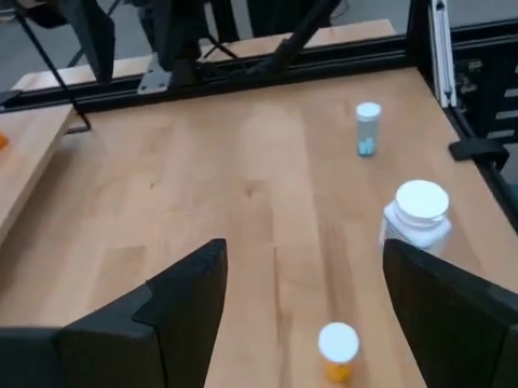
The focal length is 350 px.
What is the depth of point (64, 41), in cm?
305.7
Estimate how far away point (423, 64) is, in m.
0.523
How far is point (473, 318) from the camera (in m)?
0.065
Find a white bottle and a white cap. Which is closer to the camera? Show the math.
White bottle: at (416, 222), depth ~ 26.5 cm
White cap: at (339, 341), depth ~ 22.8 cm
Compare the depths: 22.8 < 26.5
Closer: white cap
